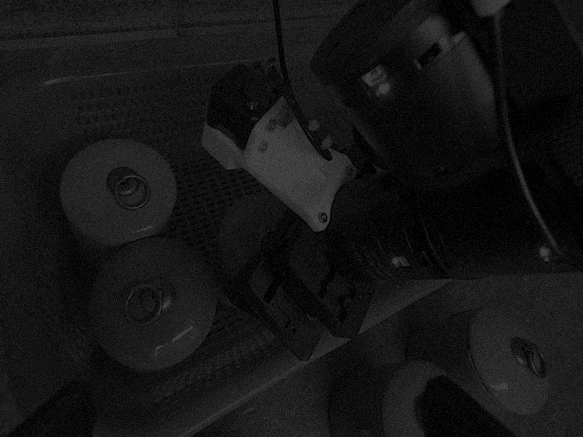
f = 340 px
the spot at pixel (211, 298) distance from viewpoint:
0.23 m.
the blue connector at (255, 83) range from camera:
0.18 m.
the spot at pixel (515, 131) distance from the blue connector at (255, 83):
0.12 m.
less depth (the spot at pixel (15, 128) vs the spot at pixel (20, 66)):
The spot at pixel (15, 128).
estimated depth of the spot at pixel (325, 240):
0.20 m.
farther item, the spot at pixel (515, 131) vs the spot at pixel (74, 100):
The spot at pixel (74, 100).
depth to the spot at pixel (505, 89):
0.12 m.
